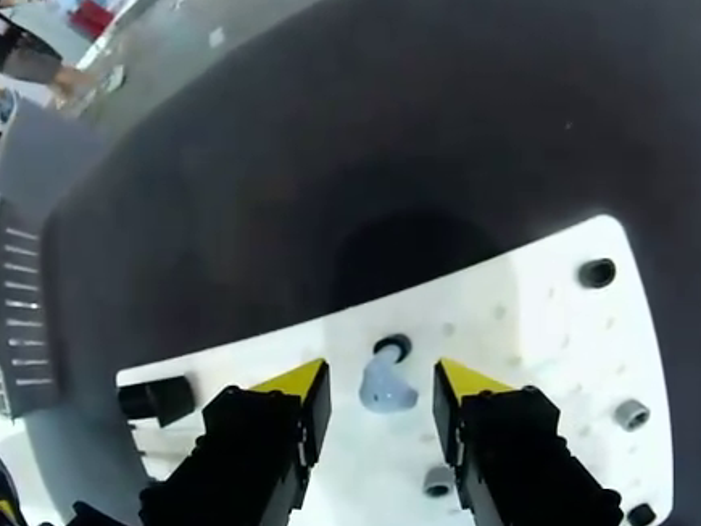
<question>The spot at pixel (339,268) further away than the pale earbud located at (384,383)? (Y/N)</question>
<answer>Y</answer>
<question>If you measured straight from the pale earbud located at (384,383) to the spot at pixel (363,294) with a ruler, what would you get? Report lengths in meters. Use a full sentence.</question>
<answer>The distance from the pale earbud located at (384,383) to the spot at pixel (363,294) is 0.05 meters.</answer>
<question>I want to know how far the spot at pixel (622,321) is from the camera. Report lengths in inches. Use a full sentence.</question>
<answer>In camera coordinates, the spot at pixel (622,321) has a depth of 4 inches.</answer>
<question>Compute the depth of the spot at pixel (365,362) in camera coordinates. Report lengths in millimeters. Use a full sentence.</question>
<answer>The depth of the spot at pixel (365,362) is 130 millimeters.</answer>
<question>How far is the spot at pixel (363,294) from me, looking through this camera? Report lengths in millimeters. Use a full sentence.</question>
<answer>The z-distance from the camera to the spot at pixel (363,294) is 139 millimeters.</answer>
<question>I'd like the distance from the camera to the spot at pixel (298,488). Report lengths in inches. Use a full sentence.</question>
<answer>The distance between the lens and the spot at pixel (298,488) is 3 inches.</answer>
